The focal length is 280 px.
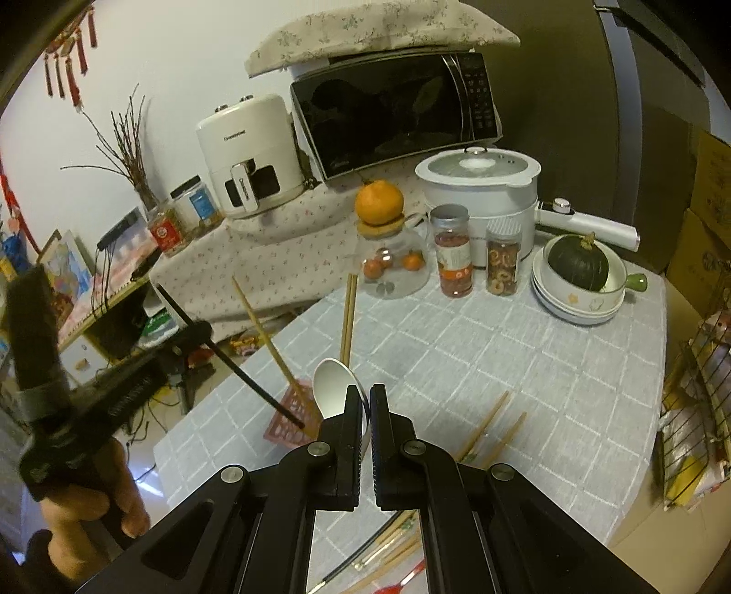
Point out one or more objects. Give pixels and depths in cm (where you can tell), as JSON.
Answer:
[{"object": "table", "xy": [525, 366], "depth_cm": 33.7}, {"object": "white spoon", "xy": [337, 389], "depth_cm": 15.3}, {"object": "red utensil", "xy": [404, 580]}]

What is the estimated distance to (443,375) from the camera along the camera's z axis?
36.7 centimetres

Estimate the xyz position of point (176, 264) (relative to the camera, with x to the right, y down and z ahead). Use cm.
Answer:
(-52.0, -15.5, 62.6)

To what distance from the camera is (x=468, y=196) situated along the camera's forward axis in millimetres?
385

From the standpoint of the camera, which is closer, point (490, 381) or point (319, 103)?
point (490, 381)

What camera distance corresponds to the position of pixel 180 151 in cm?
63.5

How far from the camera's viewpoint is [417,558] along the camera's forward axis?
213mm

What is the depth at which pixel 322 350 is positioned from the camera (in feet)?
1.506

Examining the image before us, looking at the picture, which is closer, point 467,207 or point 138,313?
point 467,207

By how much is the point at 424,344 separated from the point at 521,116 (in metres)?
0.773

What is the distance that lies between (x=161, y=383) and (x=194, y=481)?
0.350 m

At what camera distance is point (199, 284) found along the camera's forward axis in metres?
0.681

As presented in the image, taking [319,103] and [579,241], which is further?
[319,103]

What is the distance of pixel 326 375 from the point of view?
0.521 feet

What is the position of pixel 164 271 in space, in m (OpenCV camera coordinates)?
(-0.564, -0.139, 0.625)

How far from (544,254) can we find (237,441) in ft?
1.830

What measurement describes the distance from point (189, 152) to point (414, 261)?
31.82 inches

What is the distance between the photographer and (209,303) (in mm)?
712
